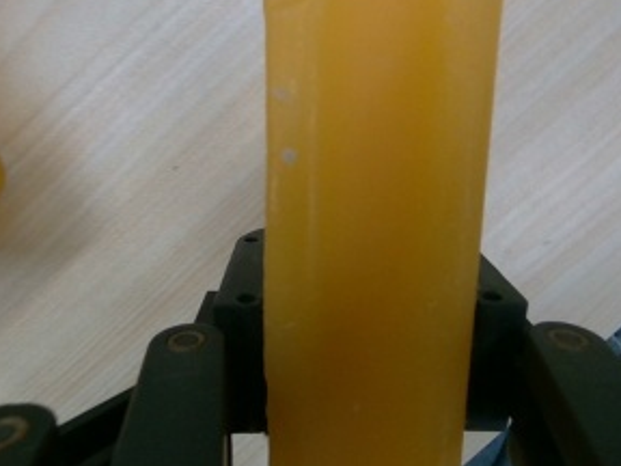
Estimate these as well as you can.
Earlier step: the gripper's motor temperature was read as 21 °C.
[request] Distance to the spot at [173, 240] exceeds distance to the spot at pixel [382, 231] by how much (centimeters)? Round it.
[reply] 12 cm
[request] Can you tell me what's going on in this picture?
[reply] A long, smooth, yellow-orange object sits between the black jaws of a gripper, above a pale surface with a wood-grain look.
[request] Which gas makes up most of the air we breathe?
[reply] Nitrogen
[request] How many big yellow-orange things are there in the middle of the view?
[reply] Just one
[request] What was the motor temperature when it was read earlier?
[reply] It was 21 °C.
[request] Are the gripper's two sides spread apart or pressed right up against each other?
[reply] They are spread apart, one on each side of the object.
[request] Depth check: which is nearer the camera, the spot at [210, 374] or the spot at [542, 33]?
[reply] the spot at [210, 374]
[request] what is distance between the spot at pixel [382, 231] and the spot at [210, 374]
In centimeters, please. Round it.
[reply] 3 cm
